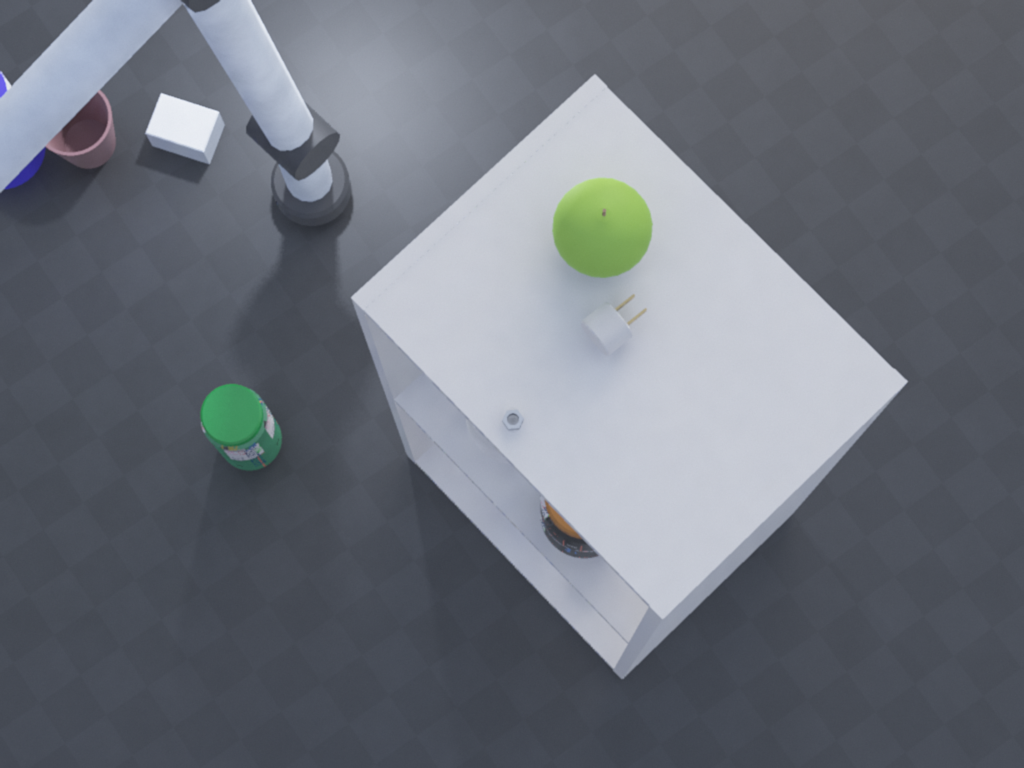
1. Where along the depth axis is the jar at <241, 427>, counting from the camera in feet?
6.3
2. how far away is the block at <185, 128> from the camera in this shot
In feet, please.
6.8
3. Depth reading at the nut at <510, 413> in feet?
4.6
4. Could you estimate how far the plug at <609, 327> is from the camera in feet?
4.6
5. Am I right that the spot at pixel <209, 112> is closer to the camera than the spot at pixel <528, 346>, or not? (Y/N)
N
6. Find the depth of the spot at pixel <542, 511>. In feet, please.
5.3
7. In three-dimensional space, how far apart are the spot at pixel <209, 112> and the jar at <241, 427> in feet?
1.2
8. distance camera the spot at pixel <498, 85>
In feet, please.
7.0
